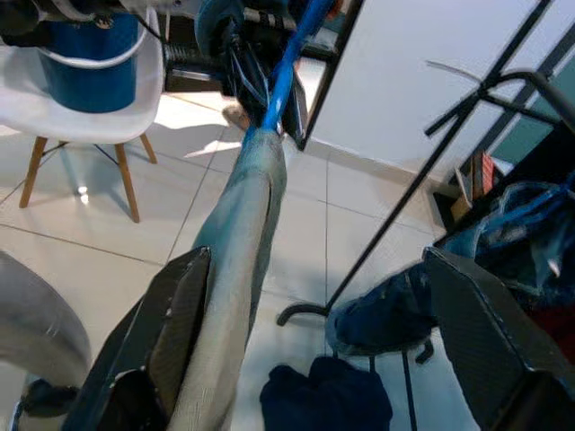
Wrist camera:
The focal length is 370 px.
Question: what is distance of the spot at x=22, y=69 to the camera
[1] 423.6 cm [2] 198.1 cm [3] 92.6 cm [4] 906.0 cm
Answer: 3

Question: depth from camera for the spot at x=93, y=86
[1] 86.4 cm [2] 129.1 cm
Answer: 1

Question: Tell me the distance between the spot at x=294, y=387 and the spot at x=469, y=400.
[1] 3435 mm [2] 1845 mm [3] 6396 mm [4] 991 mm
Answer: 4

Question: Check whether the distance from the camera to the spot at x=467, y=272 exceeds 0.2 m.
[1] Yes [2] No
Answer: 2

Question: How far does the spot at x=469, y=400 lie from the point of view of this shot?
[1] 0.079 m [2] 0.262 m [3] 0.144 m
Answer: 1

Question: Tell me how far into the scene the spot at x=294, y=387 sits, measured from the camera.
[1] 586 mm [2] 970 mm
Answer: 2

